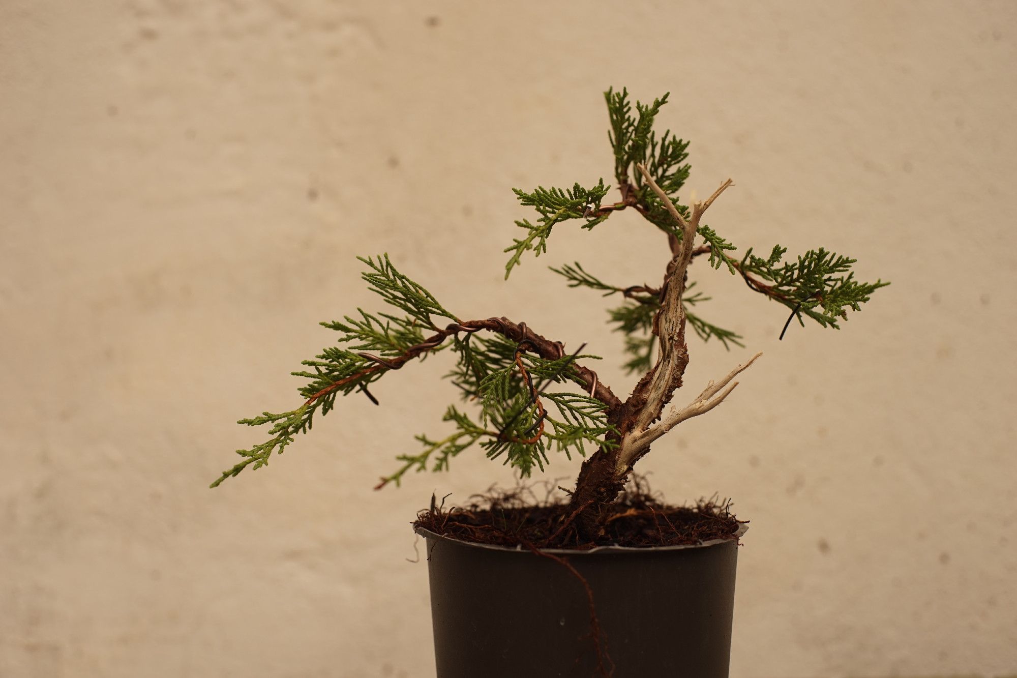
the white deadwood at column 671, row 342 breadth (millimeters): 34
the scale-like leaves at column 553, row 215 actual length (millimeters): 40
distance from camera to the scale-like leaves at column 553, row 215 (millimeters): 407
